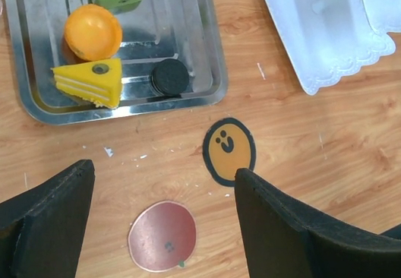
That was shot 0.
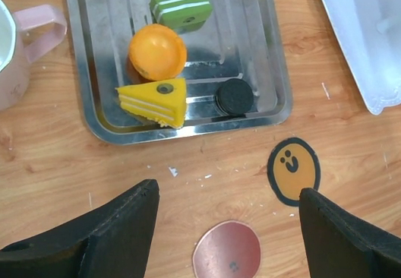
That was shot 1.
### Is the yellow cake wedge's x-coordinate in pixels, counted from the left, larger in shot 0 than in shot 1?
no

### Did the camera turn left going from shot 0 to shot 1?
yes

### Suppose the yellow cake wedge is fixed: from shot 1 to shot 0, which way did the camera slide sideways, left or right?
right

